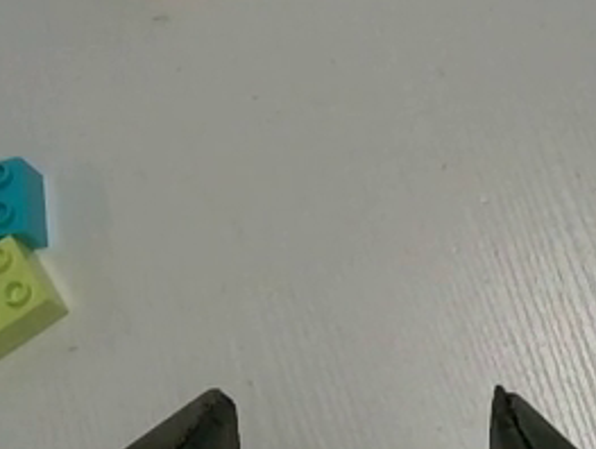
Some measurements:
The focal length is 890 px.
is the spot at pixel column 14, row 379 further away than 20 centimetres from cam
yes
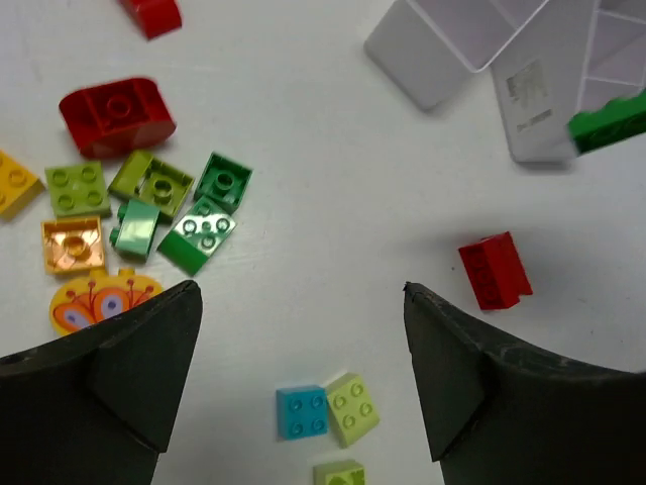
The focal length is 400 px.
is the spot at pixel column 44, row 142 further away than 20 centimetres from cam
yes
